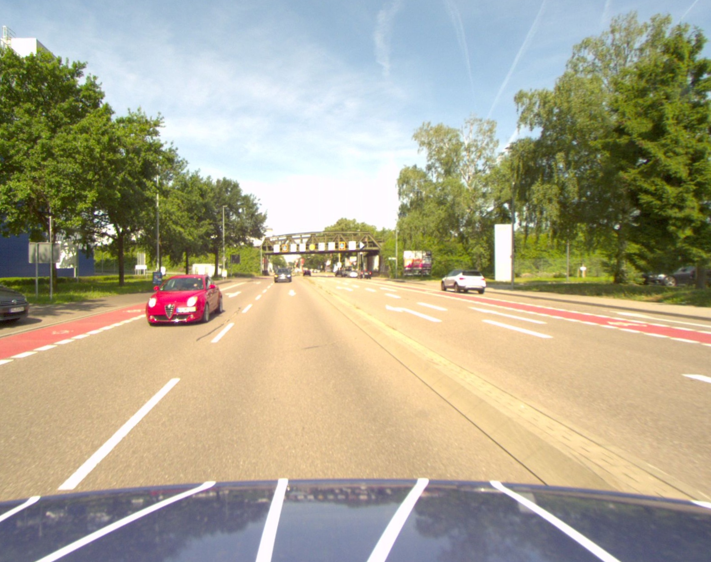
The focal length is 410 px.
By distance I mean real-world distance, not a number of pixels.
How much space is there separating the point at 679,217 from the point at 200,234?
142ft

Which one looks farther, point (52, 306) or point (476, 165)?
point (476, 165)

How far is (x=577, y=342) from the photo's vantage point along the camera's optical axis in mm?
10226

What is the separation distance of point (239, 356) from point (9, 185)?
17998mm

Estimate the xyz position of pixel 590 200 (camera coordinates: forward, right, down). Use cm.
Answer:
(2457, 1205, -427)

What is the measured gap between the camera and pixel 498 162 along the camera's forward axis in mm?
48294

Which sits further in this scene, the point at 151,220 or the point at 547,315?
the point at 151,220

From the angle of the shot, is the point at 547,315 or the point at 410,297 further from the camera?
the point at 410,297

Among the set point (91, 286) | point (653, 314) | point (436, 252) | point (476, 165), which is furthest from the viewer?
point (436, 252)

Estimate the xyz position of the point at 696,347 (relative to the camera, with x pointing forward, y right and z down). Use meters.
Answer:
(10.49, 7.15, 1.43)

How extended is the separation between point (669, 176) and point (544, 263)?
38481mm

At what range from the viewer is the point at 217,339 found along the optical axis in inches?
380

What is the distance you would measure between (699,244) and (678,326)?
304 inches

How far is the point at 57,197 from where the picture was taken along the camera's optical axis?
17175mm

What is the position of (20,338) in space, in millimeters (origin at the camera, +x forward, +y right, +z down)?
(9522, -8835, 1533)

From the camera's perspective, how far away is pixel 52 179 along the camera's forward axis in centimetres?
1749

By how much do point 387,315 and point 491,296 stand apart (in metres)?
14.2

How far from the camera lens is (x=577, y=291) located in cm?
2682

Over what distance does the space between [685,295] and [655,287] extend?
14.7ft

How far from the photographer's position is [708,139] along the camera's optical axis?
20.1m

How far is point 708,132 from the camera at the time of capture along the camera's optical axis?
2025cm

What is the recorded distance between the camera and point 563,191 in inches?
1034

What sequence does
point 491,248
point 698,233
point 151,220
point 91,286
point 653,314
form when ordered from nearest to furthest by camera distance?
point 653,314 → point 698,233 → point 151,220 → point 91,286 → point 491,248
